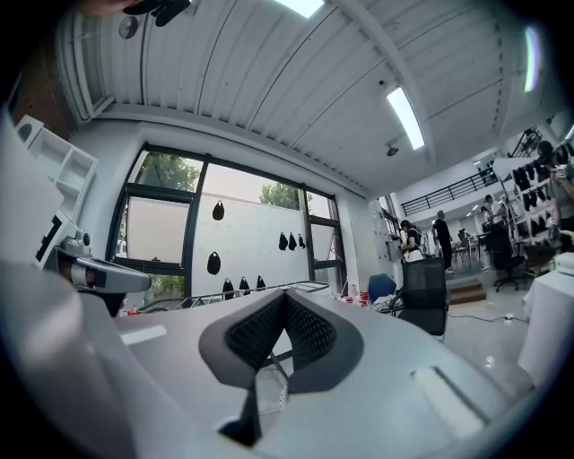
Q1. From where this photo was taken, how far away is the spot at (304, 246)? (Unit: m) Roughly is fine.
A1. 2.2 metres

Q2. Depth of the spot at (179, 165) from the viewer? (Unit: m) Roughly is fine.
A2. 1.4 metres

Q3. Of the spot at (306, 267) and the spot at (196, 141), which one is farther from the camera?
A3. the spot at (306, 267)

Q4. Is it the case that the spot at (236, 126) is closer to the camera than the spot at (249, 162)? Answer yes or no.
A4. yes

